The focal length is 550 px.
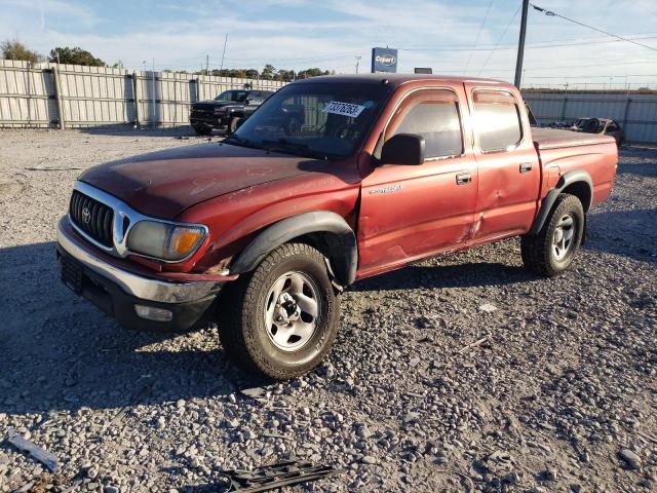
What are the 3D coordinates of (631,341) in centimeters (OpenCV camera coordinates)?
(239, 75, 438)

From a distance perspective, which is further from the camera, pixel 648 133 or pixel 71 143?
pixel 648 133

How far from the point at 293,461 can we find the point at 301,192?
1579 mm

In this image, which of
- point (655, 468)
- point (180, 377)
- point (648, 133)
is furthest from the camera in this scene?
point (648, 133)

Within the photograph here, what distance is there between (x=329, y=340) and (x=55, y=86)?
2375 centimetres

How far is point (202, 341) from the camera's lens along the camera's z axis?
13.3 feet

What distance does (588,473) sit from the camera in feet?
9.26

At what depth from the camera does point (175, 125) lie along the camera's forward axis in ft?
89.8

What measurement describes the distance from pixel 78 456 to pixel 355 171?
2368 mm

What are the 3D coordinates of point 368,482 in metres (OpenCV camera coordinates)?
(0.19, 1.15, 2.70)

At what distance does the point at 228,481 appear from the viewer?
2.63 metres

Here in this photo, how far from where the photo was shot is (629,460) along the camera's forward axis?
9.61 feet

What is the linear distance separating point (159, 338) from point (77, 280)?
801mm

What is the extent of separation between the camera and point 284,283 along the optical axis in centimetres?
356

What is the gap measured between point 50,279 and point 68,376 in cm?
178

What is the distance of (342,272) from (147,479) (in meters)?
1.79

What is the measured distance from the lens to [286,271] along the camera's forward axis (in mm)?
3439

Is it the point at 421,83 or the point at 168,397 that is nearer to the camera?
the point at 168,397

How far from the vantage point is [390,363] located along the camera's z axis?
387 centimetres

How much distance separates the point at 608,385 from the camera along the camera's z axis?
3684 mm

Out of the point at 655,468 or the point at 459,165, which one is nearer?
the point at 655,468

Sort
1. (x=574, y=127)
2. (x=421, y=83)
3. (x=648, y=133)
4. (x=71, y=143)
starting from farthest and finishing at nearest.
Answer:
1. (x=648, y=133)
2. (x=574, y=127)
3. (x=71, y=143)
4. (x=421, y=83)

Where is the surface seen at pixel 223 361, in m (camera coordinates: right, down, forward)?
(-0.72, 0.78, 3.80)
